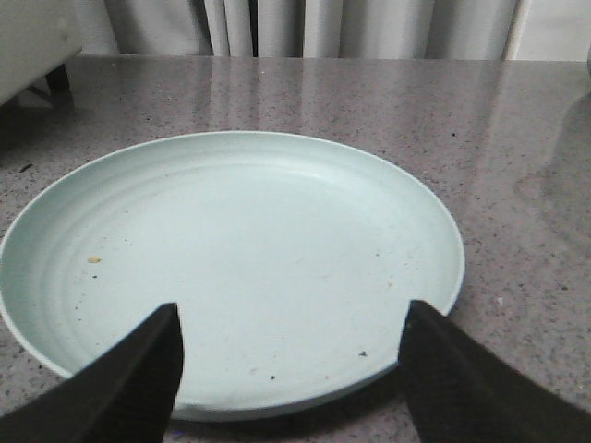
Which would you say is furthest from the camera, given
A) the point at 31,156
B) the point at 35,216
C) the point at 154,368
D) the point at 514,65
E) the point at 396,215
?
the point at 514,65

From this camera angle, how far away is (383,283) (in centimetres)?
21.1

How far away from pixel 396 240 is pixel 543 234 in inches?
3.57

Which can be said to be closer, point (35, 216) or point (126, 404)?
point (126, 404)

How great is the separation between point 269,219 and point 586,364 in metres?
0.158

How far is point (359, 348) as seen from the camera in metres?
0.181

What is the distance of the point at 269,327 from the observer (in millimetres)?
188

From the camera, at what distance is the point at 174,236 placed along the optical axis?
23.4 cm

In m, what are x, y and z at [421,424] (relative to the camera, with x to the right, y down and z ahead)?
(0.028, 0.047, 0.101)

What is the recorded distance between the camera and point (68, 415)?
0.066m

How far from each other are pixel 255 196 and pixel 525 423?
0.215m

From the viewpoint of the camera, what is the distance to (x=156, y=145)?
27.3 centimetres

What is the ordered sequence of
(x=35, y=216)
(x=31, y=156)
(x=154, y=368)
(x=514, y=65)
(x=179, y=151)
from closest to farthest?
(x=154, y=368) → (x=35, y=216) → (x=179, y=151) → (x=31, y=156) → (x=514, y=65)

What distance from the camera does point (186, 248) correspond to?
0.227 metres

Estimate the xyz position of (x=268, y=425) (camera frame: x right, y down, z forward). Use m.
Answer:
(-0.008, 0.074, 0.157)

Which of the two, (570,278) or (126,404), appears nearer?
(126,404)

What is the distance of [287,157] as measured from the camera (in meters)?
0.291

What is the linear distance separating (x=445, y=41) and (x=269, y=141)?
411 mm

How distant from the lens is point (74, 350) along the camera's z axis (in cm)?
17.1

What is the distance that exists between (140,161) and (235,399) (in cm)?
15.9

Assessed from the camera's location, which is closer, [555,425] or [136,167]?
[555,425]

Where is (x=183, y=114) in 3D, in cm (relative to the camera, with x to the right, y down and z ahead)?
(-9.3, -8.2, 38.9)

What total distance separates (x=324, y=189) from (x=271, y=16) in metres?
0.346
